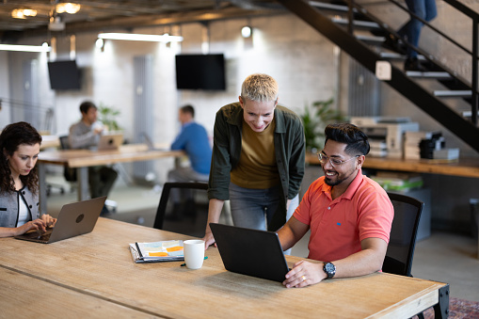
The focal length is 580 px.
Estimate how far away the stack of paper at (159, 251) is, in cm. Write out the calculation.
Edge pixels: (131, 253), (183, 250)
Actual span ~ 21.9 cm
Apparent span = sqrt((183 - 131)**2 + (253 - 250)**2) = 52 px
Depth = focal length * actual span / apparent span = 580 * 21.9 / 52 = 244.3 cm
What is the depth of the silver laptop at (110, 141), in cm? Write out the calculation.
Edge pixels: (98, 141), (123, 141)
Actual span ~ 28.7 cm
Apparent span = 123 - 98 = 25 px
Depth = focal length * actual span / apparent span = 580 * 28.7 / 25 = 665.8 cm
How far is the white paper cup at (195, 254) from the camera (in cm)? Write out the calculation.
Edge pixels: (194, 239), (194, 269)
Actual span ~ 11.4 cm
Apparent span = 269 - 239 = 30 px
Depth = focal length * actual span / apparent span = 580 * 11.4 / 30 = 220.4 cm
